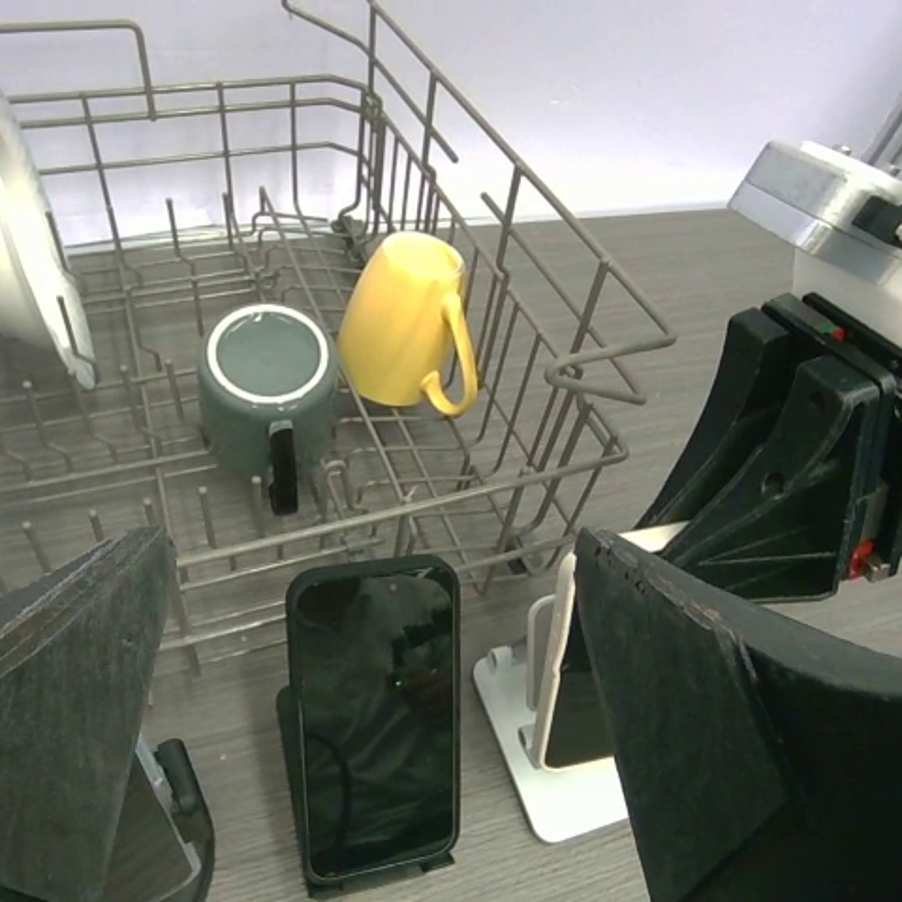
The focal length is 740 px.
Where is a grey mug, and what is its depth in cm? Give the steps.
Pixel: (265, 386)
Opposite edges: (202, 409), (335, 409)
Apparent size = 335 - 202 = 133 px
Real size ≈ 8.0 cm
Distance from the camera = focal length × real size / apparent size = 740 × 8.0 / 133 = 44.5 cm
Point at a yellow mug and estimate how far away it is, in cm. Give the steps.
Pixel: (406, 320)
Opposite edges: (392, 234), (413, 404)
Apparent size = √((413 - 392)² + (404 - 234)²) = 171 px
Real size ≈ 11.9 cm
Distance from the camera = focal length × real size / apparent size = 740 × 11.9 / 171 = 51.5 cm
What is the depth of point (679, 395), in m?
0.64
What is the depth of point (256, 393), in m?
0.42
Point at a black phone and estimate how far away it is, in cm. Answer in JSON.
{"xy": [373, 715], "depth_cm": 31.8}
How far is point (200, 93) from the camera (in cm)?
61.5
